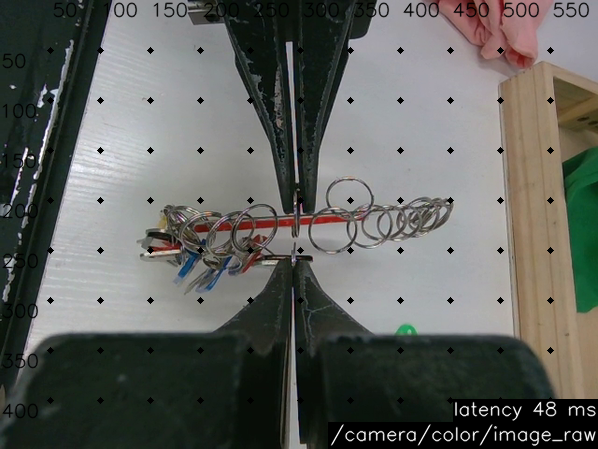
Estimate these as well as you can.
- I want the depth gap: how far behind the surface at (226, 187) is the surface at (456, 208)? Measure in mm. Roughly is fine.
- 93 mm
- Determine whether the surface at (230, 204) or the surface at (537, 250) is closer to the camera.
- the surface at (230, 204)
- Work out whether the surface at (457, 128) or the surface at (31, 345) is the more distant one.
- the surface at (457, 128)
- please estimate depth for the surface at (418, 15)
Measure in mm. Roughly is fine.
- 378 mm
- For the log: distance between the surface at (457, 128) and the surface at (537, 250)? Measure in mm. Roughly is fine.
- 145 mm
